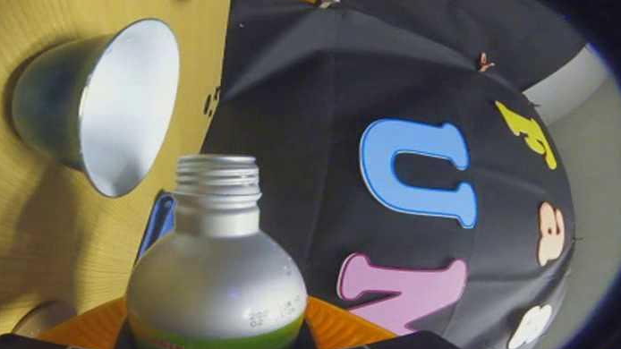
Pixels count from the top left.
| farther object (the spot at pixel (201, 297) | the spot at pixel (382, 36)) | The spot at pixel (382, 36). |
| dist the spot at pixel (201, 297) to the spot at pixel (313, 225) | 49.3 cm. |
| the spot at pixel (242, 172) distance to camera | 8.3 cm. |
